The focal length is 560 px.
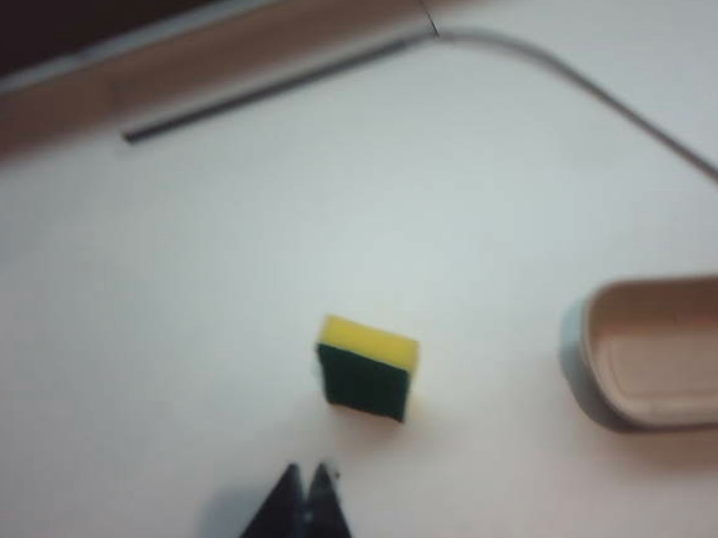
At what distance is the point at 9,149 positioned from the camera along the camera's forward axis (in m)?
0.650

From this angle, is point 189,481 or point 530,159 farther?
point 530,159

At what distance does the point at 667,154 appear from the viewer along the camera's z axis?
0.547m

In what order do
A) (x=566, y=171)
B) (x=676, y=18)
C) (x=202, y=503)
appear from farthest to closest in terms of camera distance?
(x=676, y=18) > (x=566, y=171) > (x=202, y=503)

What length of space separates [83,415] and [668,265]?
21.35 inches

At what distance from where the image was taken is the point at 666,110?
0.565 metres

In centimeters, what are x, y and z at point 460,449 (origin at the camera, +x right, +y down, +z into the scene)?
(8.3, 14.8, 46.4)

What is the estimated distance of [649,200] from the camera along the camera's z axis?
53.1 cm

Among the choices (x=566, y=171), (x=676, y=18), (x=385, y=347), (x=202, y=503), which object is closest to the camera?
(x=385, y=347)

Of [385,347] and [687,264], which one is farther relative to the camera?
[687,264]

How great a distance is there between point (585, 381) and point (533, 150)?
0.233m

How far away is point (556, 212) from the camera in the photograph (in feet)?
1.763

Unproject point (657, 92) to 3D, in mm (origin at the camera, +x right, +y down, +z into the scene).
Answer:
(303, -179, 574)

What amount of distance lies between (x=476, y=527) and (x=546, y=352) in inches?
6.04

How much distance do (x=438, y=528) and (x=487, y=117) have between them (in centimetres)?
39.4

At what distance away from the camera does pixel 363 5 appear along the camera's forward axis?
2.186ft

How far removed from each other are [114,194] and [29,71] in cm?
22.6

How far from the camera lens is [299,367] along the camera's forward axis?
20.03 inches

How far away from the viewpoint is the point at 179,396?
0.511 m

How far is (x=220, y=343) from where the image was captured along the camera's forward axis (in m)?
0.527

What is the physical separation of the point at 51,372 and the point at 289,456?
244 mm

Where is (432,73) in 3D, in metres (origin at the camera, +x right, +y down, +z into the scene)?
(0.081, -0.215, 0.618)

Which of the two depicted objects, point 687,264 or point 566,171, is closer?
point 687,264
